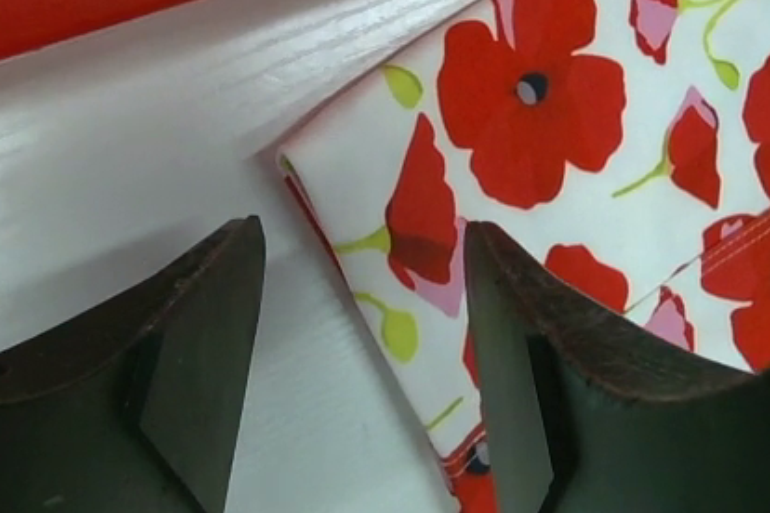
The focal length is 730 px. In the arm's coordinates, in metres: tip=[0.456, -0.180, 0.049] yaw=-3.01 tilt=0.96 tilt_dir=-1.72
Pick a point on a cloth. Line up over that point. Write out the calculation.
Cloth: at (713, 108)
Spot straight below the gripper: (325, 225)
Offset right in the image ≈ 0.123 m
Offset up in the image ≈ 0.032 m
Image right, in the arm's axes = (cos(yaw), sin(yaw)) = (cos(-3.01), sin(-3.01)) = (-0.991, -0.131)
Image up, in the arm's axes = (-sin(yaw), cos(yaw)) = (0.131, -0.991)
Move = offset right × image right + offset up × image up = 0.123 × (-0.991, -0.131) + 0.032 × (0.131, -0.991) = (-0.118, -0.048) m
Target = tip + move = (0.456, -0.180) + (-0.118, -0.048) = (0.338, -0.228) m
Length of the move = √((-0.118)² + (-0.048)²) = 0.127 m
Lined up already (within 0.02 m)? 0.127 ≥ 0.02, so no
